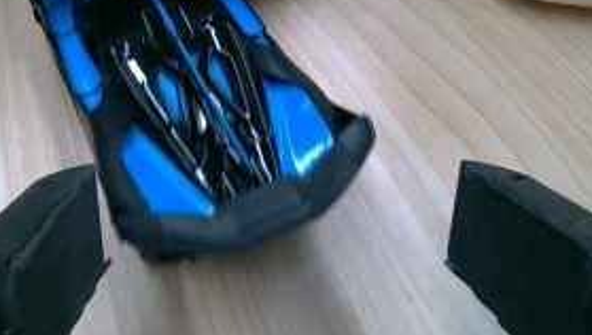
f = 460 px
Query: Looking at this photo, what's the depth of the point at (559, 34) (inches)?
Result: About 7.9 in from the camera.
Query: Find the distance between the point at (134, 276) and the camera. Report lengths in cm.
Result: That's 12.5 cm.
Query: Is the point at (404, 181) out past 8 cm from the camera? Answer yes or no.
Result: yes
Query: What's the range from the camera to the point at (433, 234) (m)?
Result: Looks like 0.147 m.
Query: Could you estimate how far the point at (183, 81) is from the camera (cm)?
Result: About 12.1 cm.
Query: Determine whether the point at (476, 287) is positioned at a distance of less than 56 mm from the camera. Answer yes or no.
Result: no
